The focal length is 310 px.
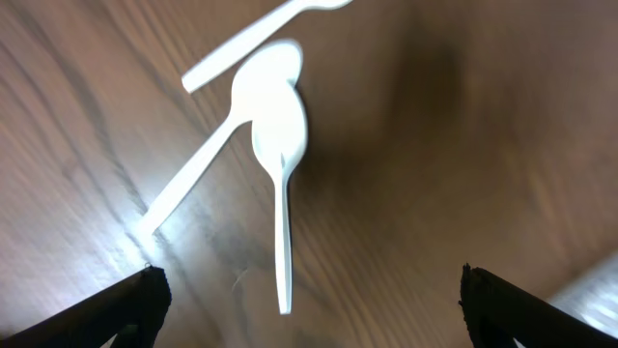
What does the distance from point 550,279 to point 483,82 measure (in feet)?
0.587

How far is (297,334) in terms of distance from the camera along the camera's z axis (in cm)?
24.1

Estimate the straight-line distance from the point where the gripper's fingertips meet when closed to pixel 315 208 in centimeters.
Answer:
14.0

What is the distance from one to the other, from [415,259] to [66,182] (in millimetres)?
260

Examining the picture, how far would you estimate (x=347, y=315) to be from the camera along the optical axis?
9.64 inches

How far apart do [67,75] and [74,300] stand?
15.4cm

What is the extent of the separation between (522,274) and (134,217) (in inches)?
12.23

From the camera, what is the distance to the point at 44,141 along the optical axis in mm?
207

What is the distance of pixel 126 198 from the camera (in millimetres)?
217

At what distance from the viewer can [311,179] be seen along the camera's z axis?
0.763 feet

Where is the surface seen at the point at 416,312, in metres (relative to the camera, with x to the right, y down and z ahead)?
(0.085, 0.112, 0.253)

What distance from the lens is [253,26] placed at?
219 millimetres

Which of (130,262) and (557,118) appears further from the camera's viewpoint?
(557,118)

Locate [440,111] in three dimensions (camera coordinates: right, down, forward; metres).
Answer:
(0.100, -0.048, 0.242)

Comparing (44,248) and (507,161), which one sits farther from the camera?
(507,161)

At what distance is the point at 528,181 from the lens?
0.257m

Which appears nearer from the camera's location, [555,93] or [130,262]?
[130,262]

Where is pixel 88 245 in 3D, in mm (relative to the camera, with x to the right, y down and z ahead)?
(-155, 49, 216)

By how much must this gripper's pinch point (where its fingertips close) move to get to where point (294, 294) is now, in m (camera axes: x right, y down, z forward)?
(-0.012, 0.057, 0.143)

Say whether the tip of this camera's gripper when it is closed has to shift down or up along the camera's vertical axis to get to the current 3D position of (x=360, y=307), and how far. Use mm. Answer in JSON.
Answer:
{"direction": "down", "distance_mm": 71}

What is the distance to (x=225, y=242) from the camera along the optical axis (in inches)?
8.98

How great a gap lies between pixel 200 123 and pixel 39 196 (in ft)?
0.387

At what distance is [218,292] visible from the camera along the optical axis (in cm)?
23.0

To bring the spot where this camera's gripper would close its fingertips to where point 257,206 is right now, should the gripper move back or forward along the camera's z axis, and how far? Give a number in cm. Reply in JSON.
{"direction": "forward", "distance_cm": 13.4}

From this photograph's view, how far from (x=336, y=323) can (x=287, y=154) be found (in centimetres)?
13.7
